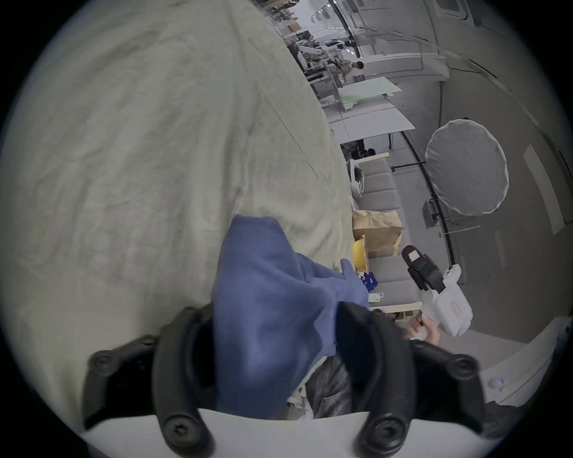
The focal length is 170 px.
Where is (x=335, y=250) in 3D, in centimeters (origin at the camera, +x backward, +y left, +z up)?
(-39.0, -11.6, -4.8)

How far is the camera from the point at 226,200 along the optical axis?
0.117m

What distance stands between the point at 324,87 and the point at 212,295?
557.5 centimetres

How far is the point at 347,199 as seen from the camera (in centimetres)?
78.1

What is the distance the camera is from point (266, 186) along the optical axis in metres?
0.164

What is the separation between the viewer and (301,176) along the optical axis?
0.851ft

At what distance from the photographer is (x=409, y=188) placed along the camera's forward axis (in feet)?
20.646

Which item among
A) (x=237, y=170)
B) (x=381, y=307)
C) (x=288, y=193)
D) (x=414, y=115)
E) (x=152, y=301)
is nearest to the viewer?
(x=152, y=301)

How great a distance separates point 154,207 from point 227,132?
0.287 feet

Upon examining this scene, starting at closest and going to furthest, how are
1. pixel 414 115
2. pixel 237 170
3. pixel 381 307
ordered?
pixel 237 170
pixel 381 307
pixel 414 115

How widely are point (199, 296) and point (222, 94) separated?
6.52 inches

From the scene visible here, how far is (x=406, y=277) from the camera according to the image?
2.748 feet

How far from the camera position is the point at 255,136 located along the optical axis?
15.6 centimetres

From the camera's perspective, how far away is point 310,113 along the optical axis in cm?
44.9

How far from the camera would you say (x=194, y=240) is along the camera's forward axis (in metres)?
0.092

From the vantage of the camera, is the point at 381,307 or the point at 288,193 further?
the point at 381,307

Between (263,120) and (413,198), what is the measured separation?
26.987 ft

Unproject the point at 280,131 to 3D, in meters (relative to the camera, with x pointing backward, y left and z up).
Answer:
(-0.215, 0.008, 0.139)

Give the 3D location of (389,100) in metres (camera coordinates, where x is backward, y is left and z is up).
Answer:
(-2.576, -2.271, 2.865)

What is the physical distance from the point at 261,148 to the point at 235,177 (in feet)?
0.196

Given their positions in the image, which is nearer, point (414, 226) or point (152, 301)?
point (152, 301)
